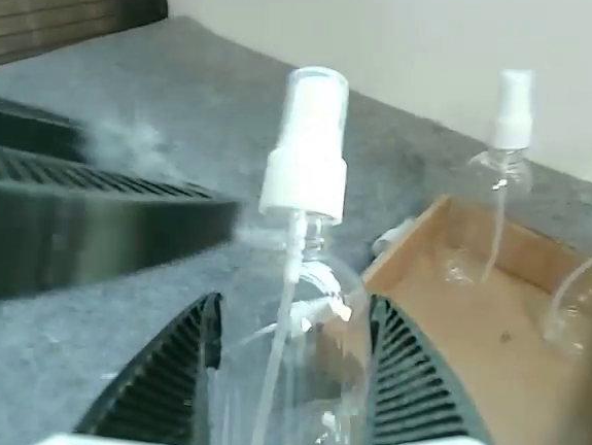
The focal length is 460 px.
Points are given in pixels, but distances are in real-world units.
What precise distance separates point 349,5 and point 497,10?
16.0 centimetres

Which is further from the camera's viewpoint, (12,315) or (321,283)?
(12,315)

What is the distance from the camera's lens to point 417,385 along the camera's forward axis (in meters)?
0.09

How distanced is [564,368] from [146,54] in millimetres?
570

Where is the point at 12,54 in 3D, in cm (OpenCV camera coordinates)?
(-37.1, -22.1, 62.0)

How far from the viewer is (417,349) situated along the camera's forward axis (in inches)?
4.00

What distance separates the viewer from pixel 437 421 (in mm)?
83

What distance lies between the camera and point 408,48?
472 millimetres

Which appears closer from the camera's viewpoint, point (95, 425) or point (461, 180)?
point (95, 425)

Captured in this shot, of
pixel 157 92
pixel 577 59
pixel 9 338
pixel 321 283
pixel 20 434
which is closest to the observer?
pixel 321 283

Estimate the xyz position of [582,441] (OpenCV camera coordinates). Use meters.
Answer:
(0.154, 0.118, 0.246)

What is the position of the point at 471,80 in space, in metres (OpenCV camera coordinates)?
(0.169, -0.137, 0.444)

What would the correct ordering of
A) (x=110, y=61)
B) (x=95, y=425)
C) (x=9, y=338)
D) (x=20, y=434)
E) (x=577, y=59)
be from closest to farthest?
(x=95, y=425) → (x=20, y=434) → (x=9, y=338) → (x=577, y=59) → (x=110, y=61)

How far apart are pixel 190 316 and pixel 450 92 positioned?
0.42 meters

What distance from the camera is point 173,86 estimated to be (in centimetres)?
54.1

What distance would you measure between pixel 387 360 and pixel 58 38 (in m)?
0.72

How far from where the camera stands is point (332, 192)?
0.390 ft

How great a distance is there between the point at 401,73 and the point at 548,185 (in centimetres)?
18.8

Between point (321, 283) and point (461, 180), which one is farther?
point (461, 180)

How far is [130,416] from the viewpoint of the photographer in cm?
8.3

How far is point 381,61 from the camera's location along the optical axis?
0.50m

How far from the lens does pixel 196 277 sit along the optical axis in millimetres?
331

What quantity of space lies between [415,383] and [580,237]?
333mm
